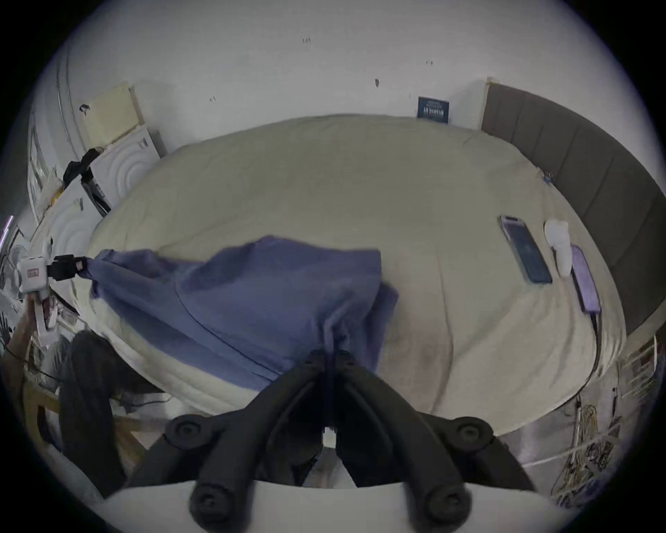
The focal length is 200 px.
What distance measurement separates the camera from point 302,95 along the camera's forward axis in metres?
0.79

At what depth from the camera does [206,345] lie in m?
0.17

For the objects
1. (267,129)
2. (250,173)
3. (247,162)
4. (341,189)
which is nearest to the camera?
(341,189)

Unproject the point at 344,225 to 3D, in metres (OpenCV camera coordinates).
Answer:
(0.016, -0.061, 0.283)

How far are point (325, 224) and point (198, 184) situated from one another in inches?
17.02

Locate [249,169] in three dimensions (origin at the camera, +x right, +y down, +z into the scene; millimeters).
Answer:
(-215, -250, 439)

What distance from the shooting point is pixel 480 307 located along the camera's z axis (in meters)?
0.19

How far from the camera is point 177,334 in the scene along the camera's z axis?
0.596ft

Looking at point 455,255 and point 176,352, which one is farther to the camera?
point 455,255

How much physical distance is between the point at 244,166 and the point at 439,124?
0.85 metres

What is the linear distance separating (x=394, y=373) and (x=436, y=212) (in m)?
0.25

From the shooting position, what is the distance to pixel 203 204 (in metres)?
0.37

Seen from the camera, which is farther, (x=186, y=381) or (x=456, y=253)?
(x=456, y=253)

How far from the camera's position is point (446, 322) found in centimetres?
18.7

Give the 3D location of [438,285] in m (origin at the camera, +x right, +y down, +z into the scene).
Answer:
(0.127, 0.022, 0.213)

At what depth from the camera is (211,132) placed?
3.127 ft

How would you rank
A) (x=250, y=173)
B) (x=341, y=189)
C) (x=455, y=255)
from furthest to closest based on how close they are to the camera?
(x=250, y=173), (x=341, y=189), (x=455, y=255)

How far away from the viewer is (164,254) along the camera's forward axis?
0.29 meters

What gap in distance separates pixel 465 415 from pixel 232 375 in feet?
0.79

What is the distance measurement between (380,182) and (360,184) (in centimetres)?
3.8

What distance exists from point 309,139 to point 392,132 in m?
0.28

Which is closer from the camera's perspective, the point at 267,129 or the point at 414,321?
the point at 414,321

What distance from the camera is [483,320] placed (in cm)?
18.0
